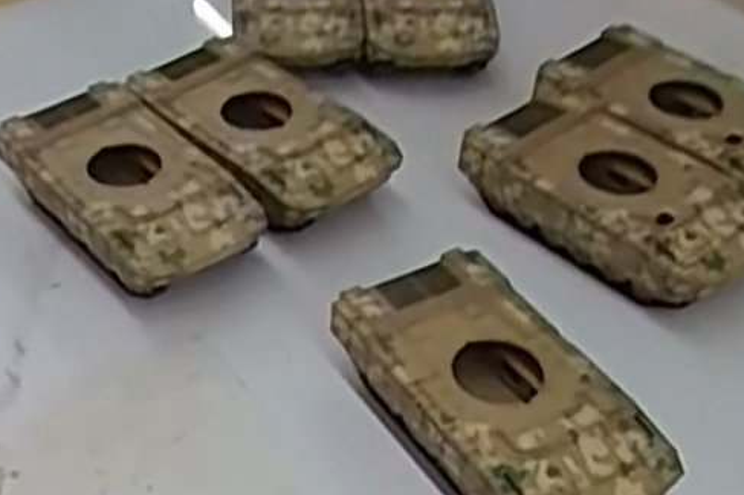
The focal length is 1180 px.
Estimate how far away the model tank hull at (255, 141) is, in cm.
40.9
